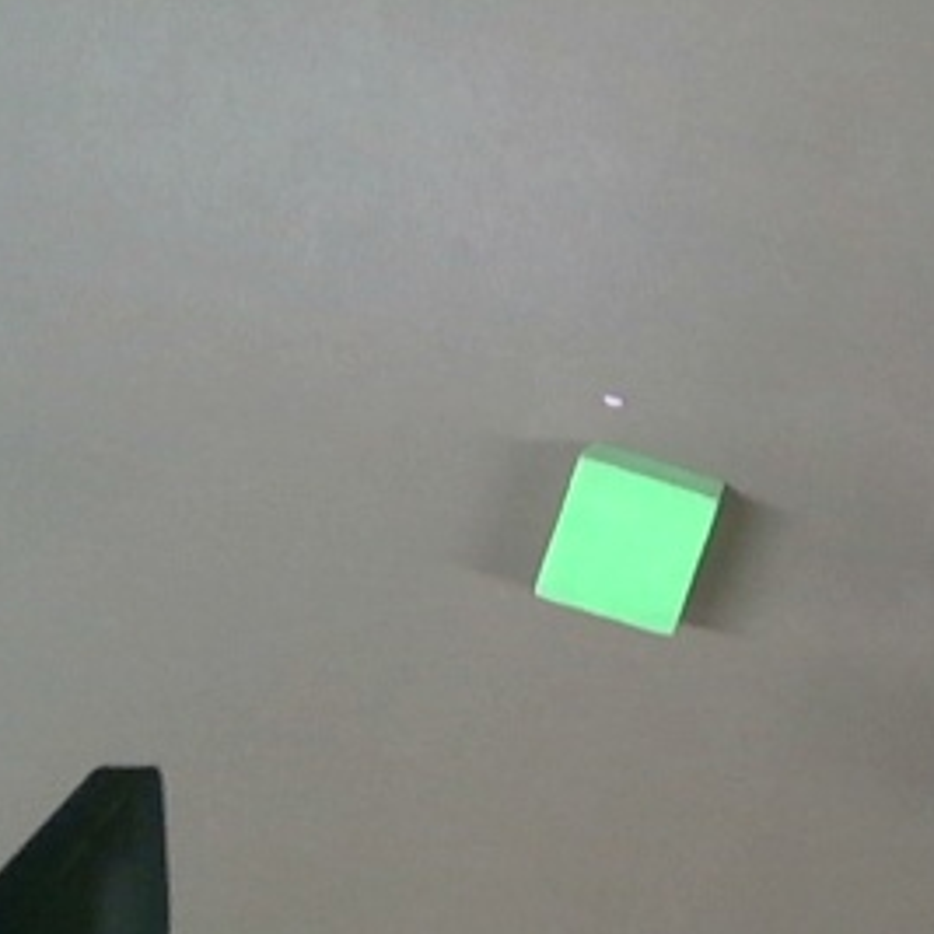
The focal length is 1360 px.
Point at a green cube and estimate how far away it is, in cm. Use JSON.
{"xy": [631, 540], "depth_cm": 55.2}
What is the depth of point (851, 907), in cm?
60.3
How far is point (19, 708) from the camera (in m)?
0.634
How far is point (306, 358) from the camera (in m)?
0.621
